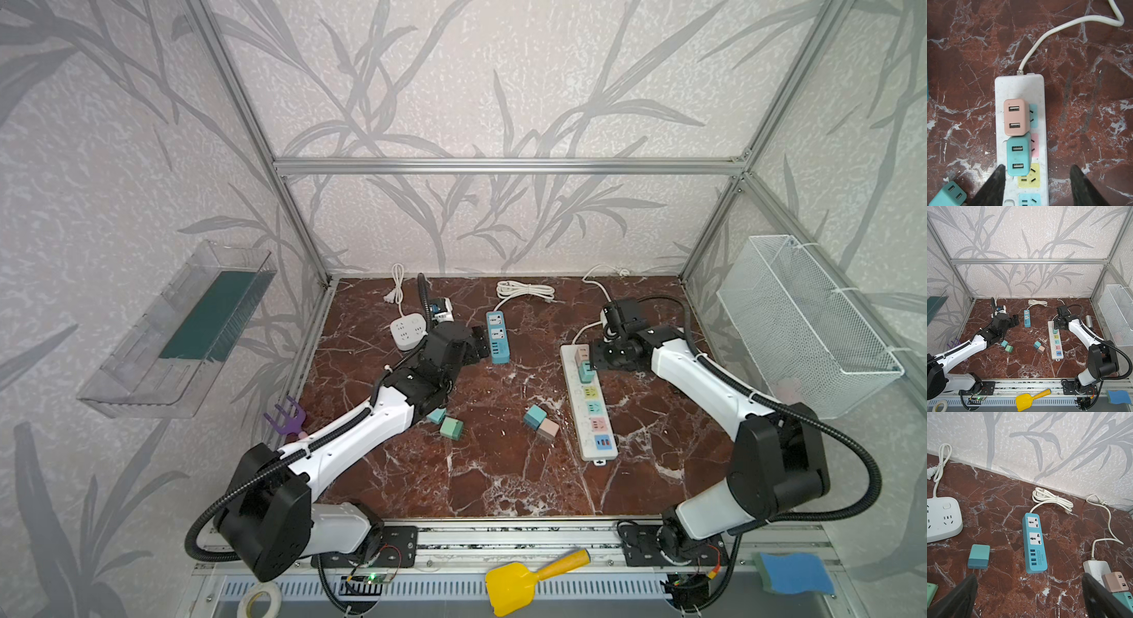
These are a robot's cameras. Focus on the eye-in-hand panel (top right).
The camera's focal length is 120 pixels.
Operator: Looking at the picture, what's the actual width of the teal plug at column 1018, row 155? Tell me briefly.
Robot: I'd put it at 2.8 cm.
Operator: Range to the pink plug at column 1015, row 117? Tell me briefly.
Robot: Roughly 13.4 cm from the viewpoint.
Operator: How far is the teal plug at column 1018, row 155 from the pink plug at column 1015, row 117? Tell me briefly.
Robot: Around 4.0 cm, point to point.
